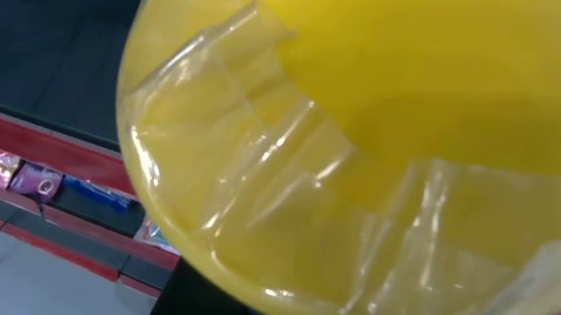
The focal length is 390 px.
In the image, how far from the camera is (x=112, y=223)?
0.76 metres

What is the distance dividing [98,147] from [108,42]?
0.14m

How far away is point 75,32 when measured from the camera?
1.401 feet

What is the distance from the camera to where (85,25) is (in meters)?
0.43

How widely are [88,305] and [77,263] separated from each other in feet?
0.45

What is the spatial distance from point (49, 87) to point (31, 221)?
107.8cm

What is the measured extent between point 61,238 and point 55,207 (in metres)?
0.50

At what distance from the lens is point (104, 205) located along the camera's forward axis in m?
0.78

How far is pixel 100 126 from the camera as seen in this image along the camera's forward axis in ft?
1.14

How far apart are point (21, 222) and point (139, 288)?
0.47 meters

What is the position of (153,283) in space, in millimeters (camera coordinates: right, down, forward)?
(-357, 360, 1111)

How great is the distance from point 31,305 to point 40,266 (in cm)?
11.4

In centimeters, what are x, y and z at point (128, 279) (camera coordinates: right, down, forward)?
(-43.5, 35.2, 113.2)

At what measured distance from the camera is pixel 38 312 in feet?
3.84

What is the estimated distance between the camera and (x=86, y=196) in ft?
2.60

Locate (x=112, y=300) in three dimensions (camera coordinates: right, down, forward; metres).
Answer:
(-0.491, 0.421, 1.153)

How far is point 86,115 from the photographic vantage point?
1.170ft

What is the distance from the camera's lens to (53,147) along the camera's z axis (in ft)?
1.17
